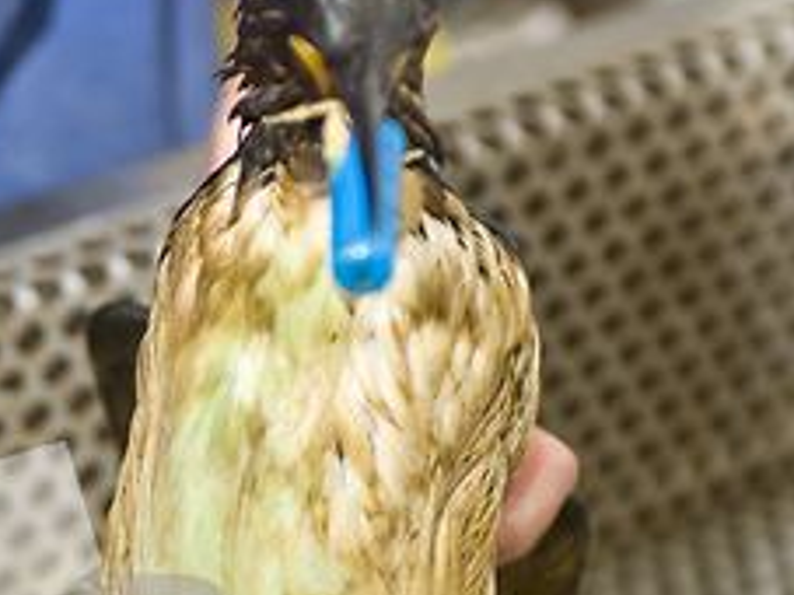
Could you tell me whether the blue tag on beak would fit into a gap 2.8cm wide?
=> yes
